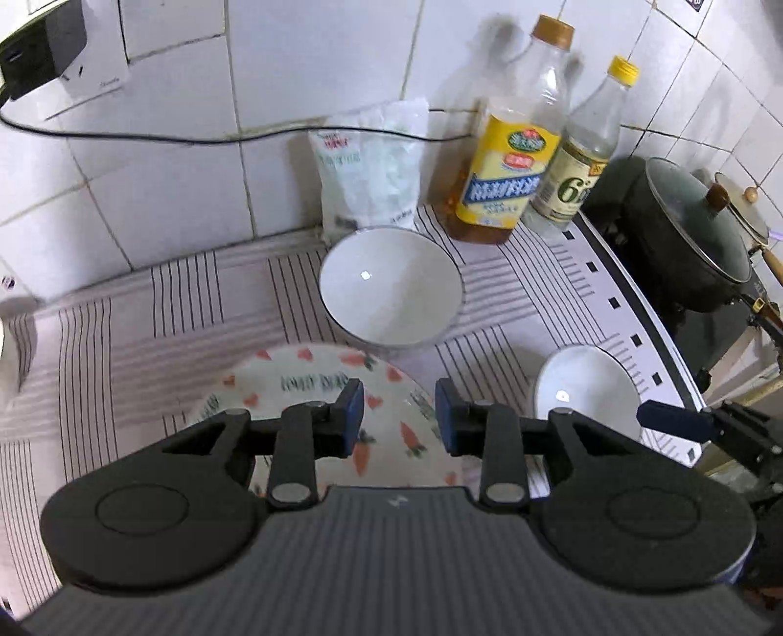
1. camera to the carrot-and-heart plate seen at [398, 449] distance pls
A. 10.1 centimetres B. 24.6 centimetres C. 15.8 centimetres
B. 24.6 centimetres
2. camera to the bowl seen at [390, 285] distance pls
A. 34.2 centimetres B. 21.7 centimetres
A. 34.2 centimetres
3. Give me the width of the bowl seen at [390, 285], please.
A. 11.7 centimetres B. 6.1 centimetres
A. 11.7 centimetres
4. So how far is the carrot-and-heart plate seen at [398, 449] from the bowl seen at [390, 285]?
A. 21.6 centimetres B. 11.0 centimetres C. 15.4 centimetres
C. 15.4 centimetres
